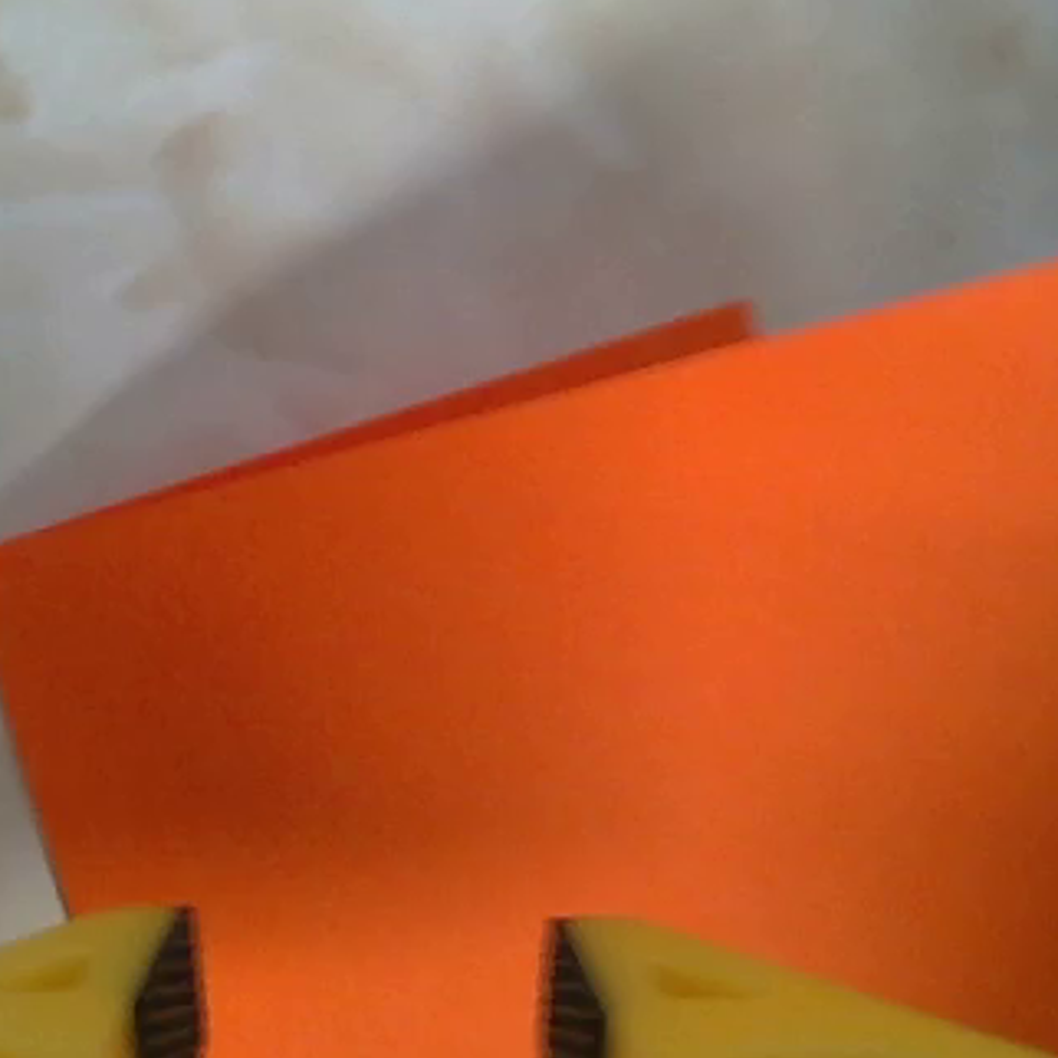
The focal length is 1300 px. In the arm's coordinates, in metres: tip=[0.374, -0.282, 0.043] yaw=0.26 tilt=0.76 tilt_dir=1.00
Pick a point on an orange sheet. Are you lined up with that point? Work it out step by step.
Orange sheet: at (731, 642)
Spot straight below the gripper: (234, 908)
Error right in the image ≈ 0.035 m
Error up in the image ≈ 0.023 m
Image right, in the arm's axes = (cos(yaw), sin(yaw)) = (cos(0.26), sin(0.26)) = (0.966, 0.257)
Image up, in the arm's axes = (-sin(yaw), cos(yaw)) = (-0.257, 0.966)
Move = error right · image right + error up · image up = 0.035 · (0.966, 0.257) + 0.023 · (-0.257, 0.966) = (0.028, 0.031) m
Goal = tip + move = (0.374, -0.282) + (0.028, 0.031) = (0.402, -0.251) m
Distance to move = √(0.028² + 0.031²) = 0.042 m
Lined up (within 0.02 m)? 0.042 ≥ 0.02, so no
